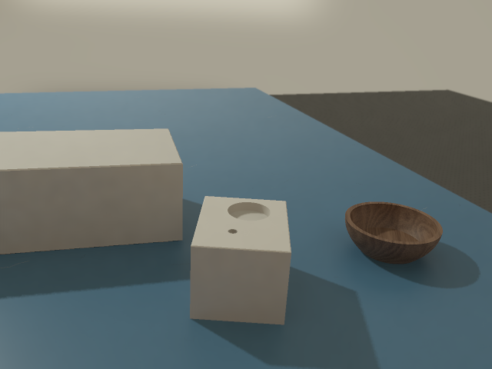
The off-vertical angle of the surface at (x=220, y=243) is 89 deg.
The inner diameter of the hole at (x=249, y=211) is 2.6 centimeters.
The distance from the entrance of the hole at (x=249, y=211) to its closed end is 0.6 centimeters.
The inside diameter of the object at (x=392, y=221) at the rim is 6.0 centimeters.
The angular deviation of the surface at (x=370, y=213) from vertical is 20 deg.
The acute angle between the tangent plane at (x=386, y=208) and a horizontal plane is 79 deg.
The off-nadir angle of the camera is 68 deg.
